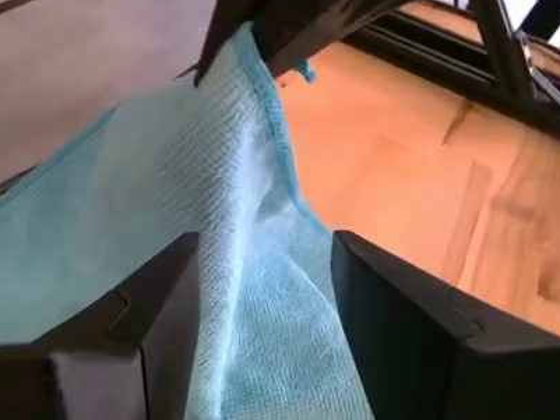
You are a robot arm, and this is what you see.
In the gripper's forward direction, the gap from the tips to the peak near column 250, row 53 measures 2 in.
